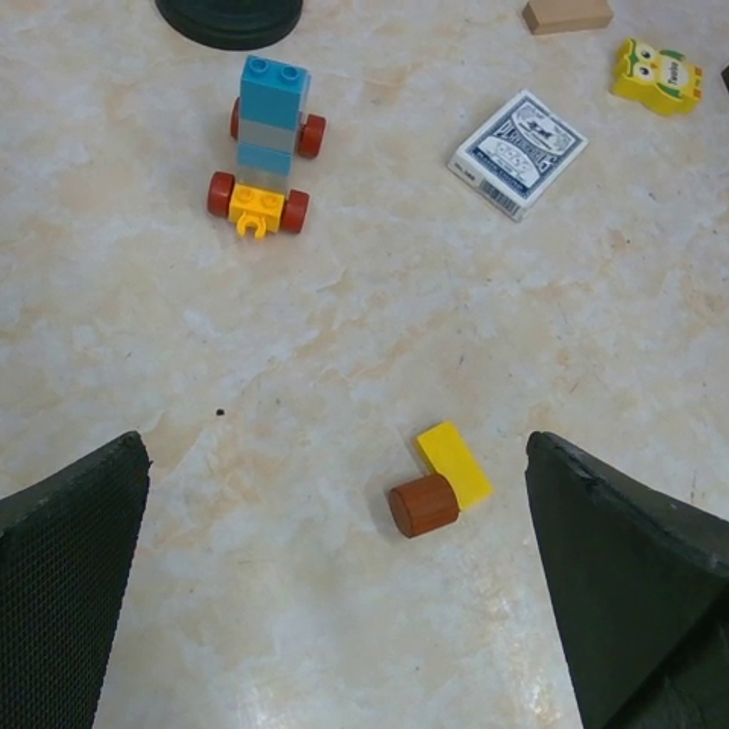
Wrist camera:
How far do I need to slide sideways to line up with the blue-and-orange toy car at (252, 198)?
5.3 cm to the left.

Which way is the brown cylinder at (422, 508) from the gripper, left or right?
Right.

would 5 cm of forward travel leave the gripper short of the brown cylinder at (422, 508)
True or false?
True.

